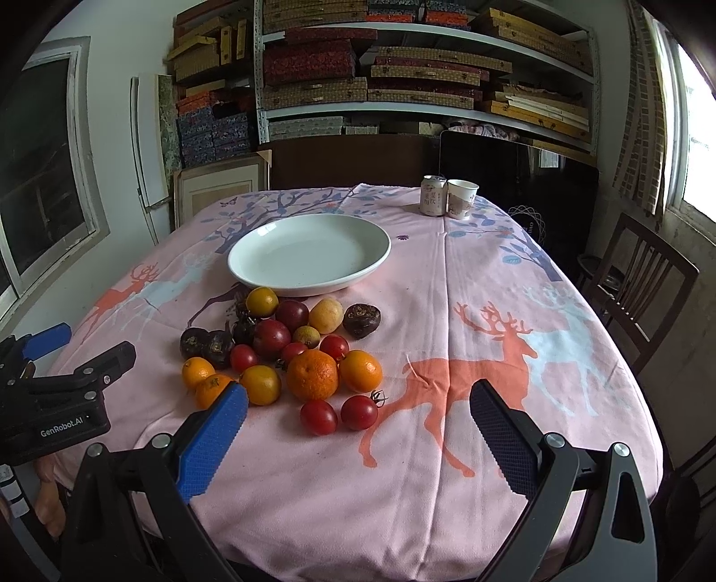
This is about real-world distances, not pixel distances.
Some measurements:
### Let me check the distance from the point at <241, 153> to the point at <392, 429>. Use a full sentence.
Measured in 3D, the distance from the point at <241, 153> to the point at <392, 429> is 65 inches.

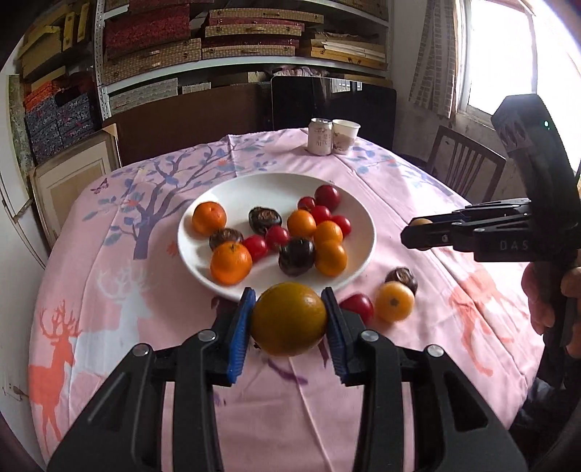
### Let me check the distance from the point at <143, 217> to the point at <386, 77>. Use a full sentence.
Measured in 3D, the distance from the point at <143, 217> to the point at <386, 77> is 73 inches.

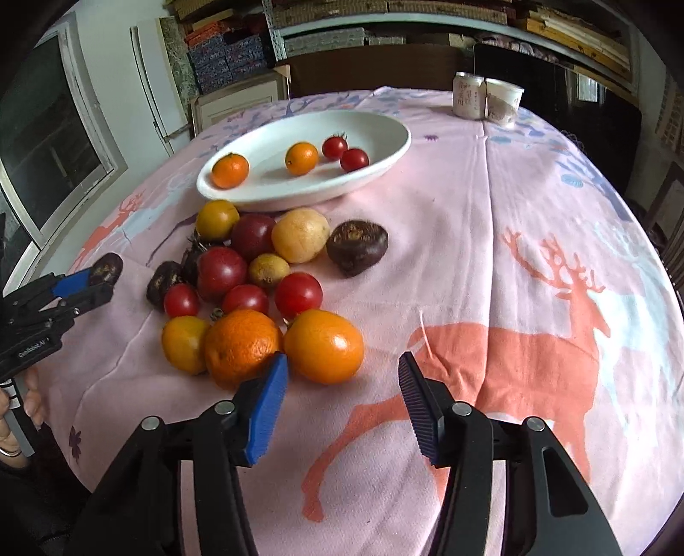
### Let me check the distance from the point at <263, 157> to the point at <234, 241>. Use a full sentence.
Measured in 3D, the distance from the point at <263, 157> to the point at <234, 241> is 8 inches.

